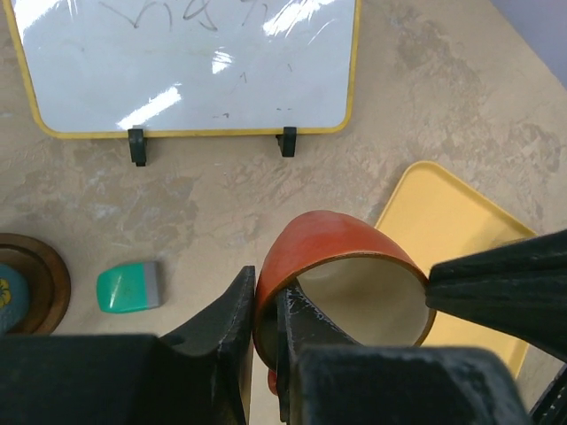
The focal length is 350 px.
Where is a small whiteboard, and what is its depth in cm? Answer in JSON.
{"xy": [186, 62], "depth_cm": 31.1}
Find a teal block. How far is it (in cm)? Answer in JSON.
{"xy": [128, 286], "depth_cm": 30.6}
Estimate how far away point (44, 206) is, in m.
0.324
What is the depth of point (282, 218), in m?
0.366
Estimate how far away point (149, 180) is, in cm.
34.7
